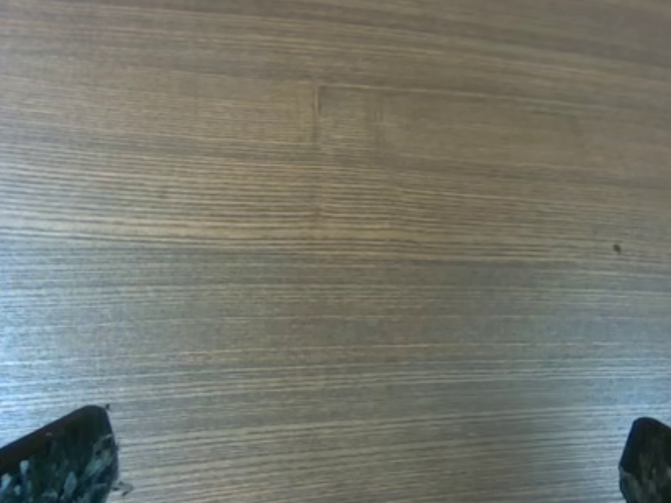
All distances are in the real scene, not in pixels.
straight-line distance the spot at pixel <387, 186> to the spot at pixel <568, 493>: 183 mm
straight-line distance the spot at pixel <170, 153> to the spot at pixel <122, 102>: 38 mm
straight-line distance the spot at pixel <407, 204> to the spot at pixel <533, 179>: 84 mm
